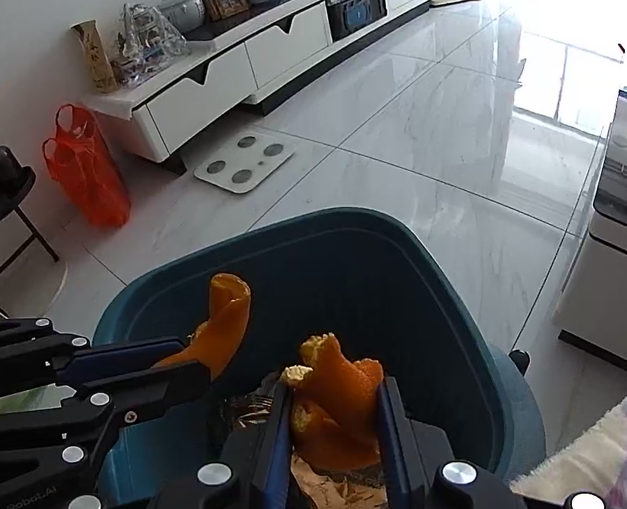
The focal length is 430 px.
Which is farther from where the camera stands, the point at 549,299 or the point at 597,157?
the point at 597,157

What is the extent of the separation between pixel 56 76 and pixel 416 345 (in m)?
1.57

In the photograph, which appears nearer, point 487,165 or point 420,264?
point 420,264

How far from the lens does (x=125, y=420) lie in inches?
4.93

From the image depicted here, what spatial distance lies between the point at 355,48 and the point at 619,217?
5.773 feet

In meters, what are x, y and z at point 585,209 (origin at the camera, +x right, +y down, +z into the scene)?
(0.813, -0.153, 1.096)

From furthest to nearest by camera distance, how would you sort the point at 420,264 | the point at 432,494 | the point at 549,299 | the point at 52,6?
1. the point at 52,6
2. the point at 549,299
3. the point at 420,264
4. the point at 432,494

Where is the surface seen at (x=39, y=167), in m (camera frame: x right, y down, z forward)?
(-1.008, -0.340, 1.321)

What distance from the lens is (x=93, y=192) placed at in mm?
1267

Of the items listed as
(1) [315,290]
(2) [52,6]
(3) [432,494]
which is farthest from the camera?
(2) [52,6]

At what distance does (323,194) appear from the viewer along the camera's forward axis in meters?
1.30

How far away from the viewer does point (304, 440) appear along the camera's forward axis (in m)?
0.10

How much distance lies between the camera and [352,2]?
1.80 meters

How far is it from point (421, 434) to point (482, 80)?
1929 millimetres

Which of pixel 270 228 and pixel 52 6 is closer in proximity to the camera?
pixel 270 228

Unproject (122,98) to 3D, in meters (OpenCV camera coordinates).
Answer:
(-0.629, -0.522, 1.244)

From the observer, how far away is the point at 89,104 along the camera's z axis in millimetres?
1319

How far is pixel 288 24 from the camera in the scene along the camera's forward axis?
1583mm

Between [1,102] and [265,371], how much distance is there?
4.688 feet

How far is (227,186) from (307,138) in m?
0.35

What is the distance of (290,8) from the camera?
155.1 centimetres

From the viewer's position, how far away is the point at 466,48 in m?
1.93

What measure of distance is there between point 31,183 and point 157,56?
610mm
